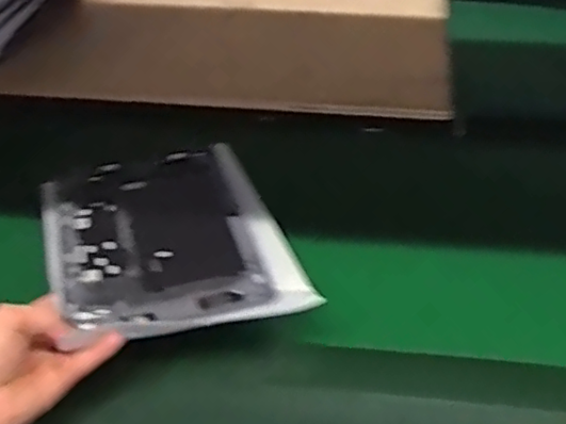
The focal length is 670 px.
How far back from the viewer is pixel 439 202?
0.754 metres

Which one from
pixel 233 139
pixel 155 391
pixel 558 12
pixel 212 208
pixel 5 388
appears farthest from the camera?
pixel 558 12

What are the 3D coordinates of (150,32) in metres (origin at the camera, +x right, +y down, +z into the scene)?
(-0.166, -0.225, 0.845)

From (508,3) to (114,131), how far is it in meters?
0.593

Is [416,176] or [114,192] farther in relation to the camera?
[416,176]

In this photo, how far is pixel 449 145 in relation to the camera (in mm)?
755

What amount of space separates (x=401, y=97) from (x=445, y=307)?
1.052 feet

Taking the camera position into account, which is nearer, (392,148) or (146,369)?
(146,369)

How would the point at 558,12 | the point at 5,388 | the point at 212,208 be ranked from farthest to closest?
the point at 558,12, the point at 212,208, the point at 5,388

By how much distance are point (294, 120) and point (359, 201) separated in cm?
11.8

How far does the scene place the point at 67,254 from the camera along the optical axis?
588 mm

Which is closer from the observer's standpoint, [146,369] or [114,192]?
[146,369]

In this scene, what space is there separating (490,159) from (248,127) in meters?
0.273

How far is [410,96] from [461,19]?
0.649 feet

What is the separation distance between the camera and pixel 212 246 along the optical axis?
59.2cm

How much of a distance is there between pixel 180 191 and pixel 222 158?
7.8 cm

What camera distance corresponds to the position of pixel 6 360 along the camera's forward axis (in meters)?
0.465

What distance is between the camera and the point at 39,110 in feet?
2.532

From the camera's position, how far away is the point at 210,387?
0.552 meters

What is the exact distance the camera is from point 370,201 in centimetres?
76.5

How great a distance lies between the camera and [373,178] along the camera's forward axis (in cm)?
76.5

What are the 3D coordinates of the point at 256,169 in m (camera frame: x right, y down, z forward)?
(-0.030, -0.048, 0.762)

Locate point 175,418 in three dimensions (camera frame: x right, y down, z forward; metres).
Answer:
(-0.086, 0.165, 0.540)
